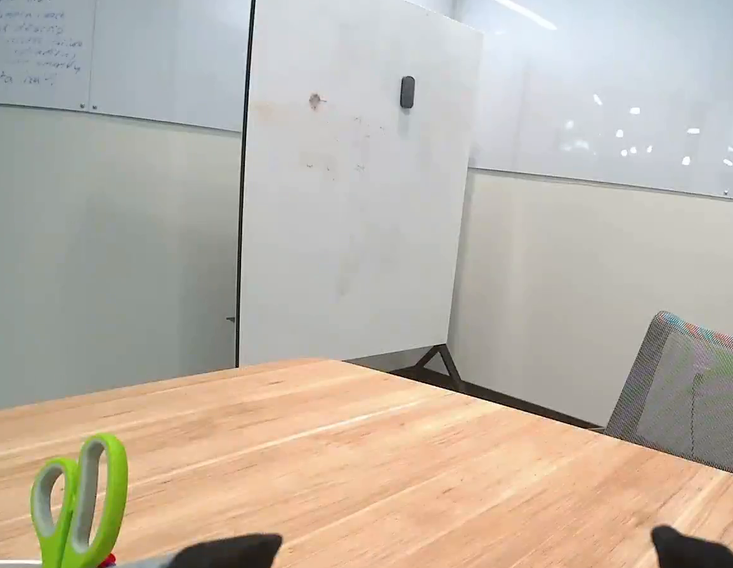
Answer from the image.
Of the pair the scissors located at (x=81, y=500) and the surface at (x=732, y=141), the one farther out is the surface at (x=732, y=141).
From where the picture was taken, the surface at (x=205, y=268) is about 8.1 feet away.
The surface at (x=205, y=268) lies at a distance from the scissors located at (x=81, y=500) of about 7.2 feet.
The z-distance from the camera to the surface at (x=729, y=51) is 7.5 feet.
